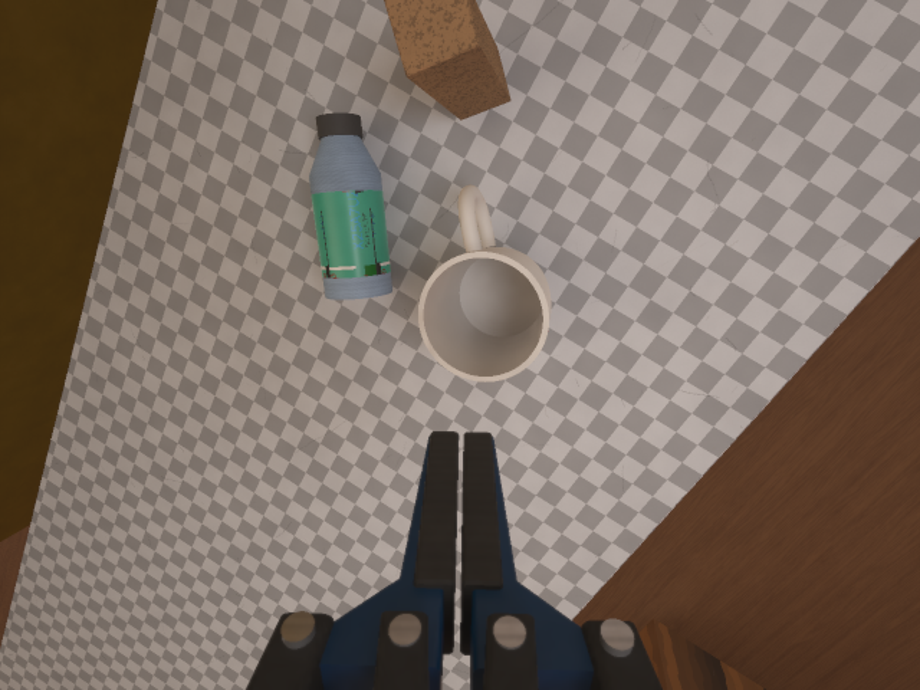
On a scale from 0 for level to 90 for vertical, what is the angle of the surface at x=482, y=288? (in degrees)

around 0°

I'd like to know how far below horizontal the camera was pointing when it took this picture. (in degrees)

around 70°

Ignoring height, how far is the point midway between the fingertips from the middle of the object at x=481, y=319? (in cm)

around 2.5 centimetres

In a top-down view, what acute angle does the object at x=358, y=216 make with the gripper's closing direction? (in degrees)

around 85°

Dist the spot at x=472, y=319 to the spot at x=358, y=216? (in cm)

around 10.9 centimetres

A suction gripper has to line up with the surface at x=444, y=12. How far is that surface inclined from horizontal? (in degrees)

around 0°

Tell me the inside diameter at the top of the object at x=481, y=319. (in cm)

around 7.0 centimetres

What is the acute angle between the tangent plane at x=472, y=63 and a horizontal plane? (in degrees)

around 90°

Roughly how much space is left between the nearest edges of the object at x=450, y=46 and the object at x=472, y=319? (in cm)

around 4.7 centimetres

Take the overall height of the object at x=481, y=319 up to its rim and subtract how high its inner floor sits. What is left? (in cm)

around 7.9 centimetres

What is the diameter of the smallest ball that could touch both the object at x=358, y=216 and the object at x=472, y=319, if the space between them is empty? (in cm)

around 4.3 centimetres

